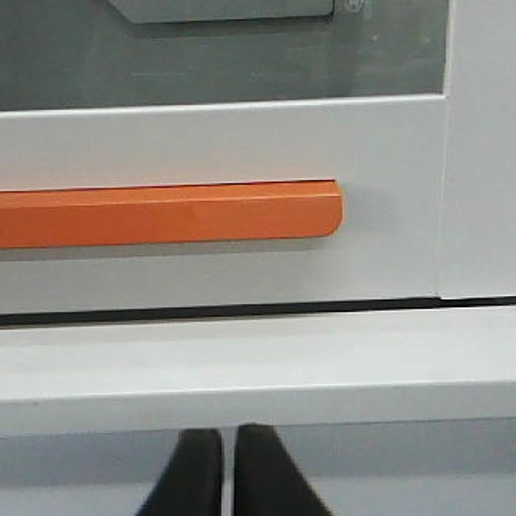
Prompt: Am I to the right of the orange handle located at (246, 211), meaning I should slide left?
Response: no

Prompt: Am I to the right of the white ledge located at (478, 362), meaning I should slide left?
Response: no

Prompt: How far forward is the orange handle located at (246, 211), measured from the fingertips along where the gripper points? A rough figure will do.
Response: roughly 28cm

Prompt: I need the approach-axis distance from the fingertips to the white ledge located at (478, 362). A rough figure will do.
Response: roughly 26cm

